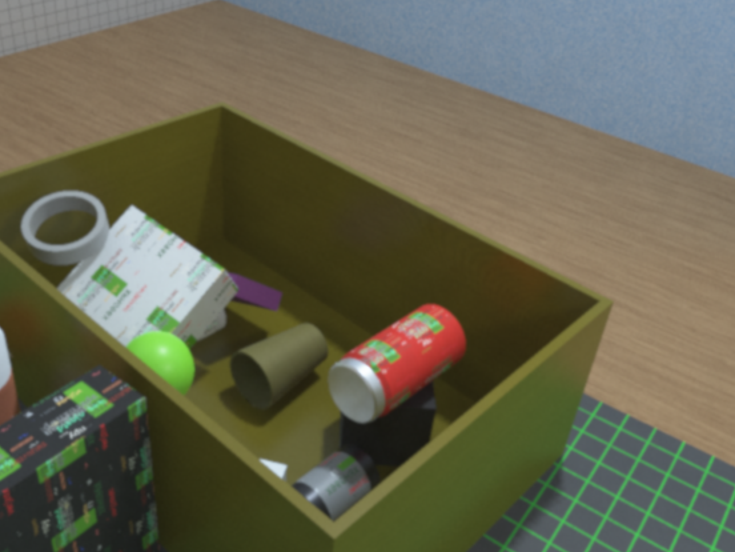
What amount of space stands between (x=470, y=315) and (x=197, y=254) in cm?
31.8

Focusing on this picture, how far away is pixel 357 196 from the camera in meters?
0.98

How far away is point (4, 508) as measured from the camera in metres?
0.58

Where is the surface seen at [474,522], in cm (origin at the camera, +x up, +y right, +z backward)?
(-23.7, 10.4, -78.8)

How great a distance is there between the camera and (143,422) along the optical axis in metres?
0.67

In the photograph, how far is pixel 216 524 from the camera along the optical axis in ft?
2.22

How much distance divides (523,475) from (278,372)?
0.29 m

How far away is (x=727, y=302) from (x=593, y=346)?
1.77 metres

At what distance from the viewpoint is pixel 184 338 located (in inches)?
35.18

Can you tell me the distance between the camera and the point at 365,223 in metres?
0.99

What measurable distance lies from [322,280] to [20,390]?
0.40m

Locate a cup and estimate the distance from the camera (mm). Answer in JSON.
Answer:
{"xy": [277, 363], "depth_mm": 912}

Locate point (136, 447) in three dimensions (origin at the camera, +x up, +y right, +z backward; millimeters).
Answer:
(-144, -194, -677)

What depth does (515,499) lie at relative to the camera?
2.844 feet

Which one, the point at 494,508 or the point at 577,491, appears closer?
the point at 494,508

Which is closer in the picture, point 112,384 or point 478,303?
point 112,384

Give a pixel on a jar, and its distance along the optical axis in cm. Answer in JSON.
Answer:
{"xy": [396, 363], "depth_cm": 79.2}

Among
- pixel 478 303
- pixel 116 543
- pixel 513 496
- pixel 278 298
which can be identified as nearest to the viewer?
pixel 116 543

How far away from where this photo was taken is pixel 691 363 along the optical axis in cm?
214.4
